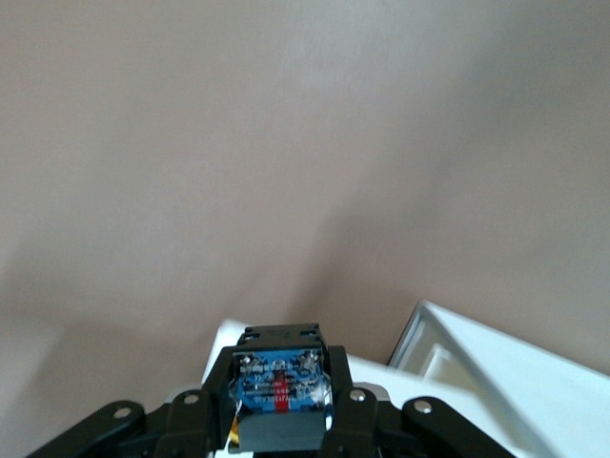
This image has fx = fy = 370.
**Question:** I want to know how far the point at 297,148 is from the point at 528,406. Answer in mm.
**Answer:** 292

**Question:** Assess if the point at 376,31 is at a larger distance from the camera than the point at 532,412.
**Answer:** Yes

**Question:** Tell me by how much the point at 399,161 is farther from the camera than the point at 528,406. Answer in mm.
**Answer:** 148

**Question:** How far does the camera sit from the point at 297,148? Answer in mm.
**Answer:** 384

